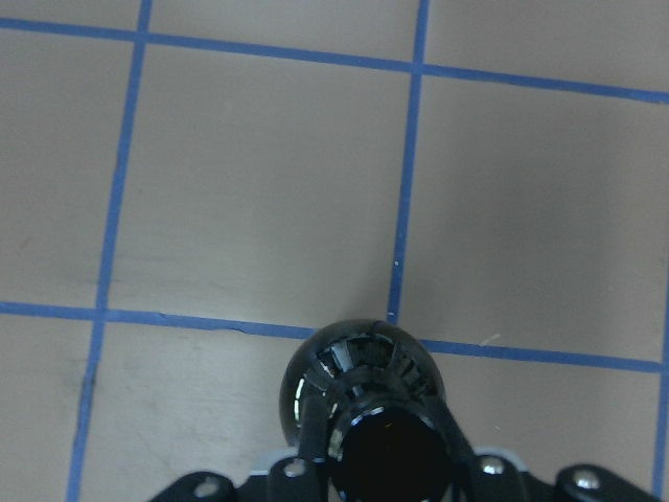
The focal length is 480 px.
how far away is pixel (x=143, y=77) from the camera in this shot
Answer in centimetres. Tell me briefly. In this image, the depth of pixel (x=143, y=77) is roughly 41.2 cm.
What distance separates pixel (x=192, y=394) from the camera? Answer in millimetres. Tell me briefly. Pixel (x=192, y=394) appears at a camera distance of 397 mm.
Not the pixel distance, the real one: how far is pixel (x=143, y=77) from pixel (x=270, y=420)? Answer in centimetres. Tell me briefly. The straight-line distance between pixel (x=143, y=77) and pixel (x=270, y=420) is 30.8 cm.
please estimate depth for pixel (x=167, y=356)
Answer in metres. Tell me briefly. Measured from the camera, pixel (x=167, y=356) is 0.398 m away.
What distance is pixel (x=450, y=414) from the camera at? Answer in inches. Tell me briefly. Pixel (x=450, y=414) appears at a camera distance of 5.7 in.
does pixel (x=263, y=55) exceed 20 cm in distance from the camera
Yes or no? yes
